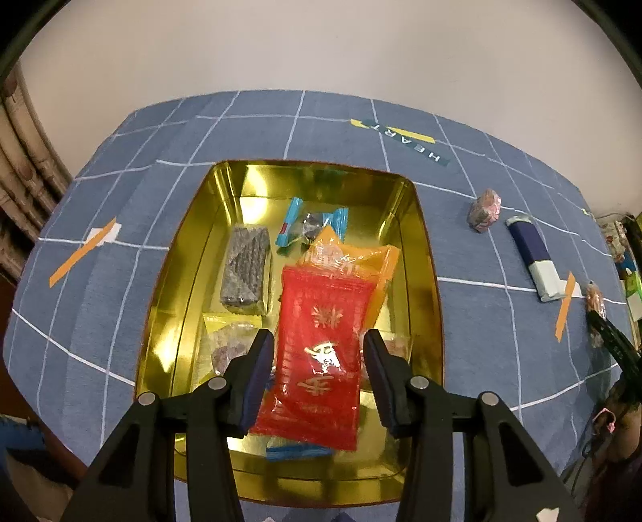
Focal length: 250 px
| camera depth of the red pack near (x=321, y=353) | 12.7 centimetres |
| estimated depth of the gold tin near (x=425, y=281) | 15.8 centimetres |
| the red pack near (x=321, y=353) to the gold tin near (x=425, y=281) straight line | 8.6 centimetres |
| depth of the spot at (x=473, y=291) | 20.1 centimetres |
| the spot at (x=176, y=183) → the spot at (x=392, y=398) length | 29.3 centimetres |
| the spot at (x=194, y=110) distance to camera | 32.8 centimetres |
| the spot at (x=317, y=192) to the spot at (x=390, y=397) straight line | 18.9 centimetres |
